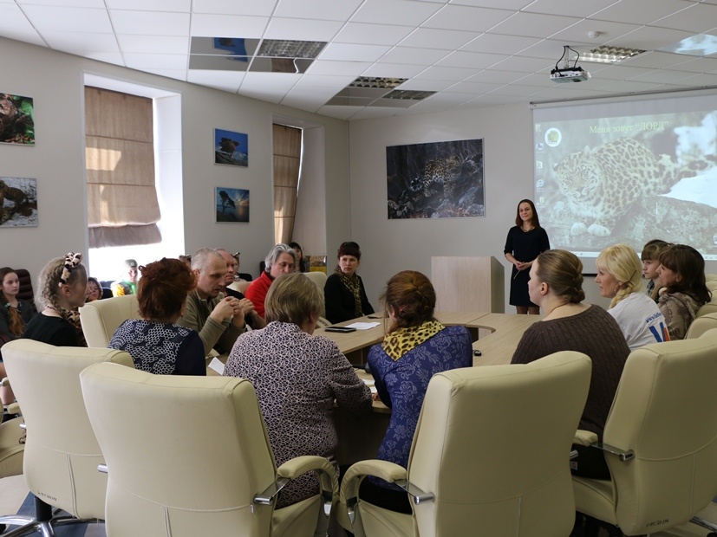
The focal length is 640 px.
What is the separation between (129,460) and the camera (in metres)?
1.90

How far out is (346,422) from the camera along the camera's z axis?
10.1ft

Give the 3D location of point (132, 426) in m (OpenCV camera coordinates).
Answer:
(-0.65, 0.46, 1.84)

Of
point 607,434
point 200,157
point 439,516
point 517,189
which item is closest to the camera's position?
point 439,516

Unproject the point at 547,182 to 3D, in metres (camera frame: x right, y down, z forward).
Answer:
(2.78, -1.27, 9.34)

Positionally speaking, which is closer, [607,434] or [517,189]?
[607,434]

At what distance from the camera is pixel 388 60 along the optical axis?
22.6ft

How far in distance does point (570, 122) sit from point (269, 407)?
805cm

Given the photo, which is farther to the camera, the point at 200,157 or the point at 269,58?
the point at 200,157

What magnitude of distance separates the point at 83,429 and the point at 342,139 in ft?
29.4

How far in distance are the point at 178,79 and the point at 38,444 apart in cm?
606

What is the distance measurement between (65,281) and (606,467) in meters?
2.66

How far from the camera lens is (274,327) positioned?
7.85ft

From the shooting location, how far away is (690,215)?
8484 millimetres

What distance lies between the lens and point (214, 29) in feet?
18.7

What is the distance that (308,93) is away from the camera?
8.52 m

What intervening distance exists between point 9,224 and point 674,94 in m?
8.10

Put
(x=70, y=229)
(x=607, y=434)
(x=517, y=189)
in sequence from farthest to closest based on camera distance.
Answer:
(x=517, y=189) > (x=70, y=229) > (x=607, y=434)

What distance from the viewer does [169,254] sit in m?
8.05

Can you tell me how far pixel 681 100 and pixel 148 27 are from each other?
22.2 ft

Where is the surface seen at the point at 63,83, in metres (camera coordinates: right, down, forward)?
(-2.97, -1.87, 6.41)

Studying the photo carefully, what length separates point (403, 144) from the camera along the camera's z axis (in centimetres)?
1041

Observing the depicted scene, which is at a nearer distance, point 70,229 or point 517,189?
point 70,229
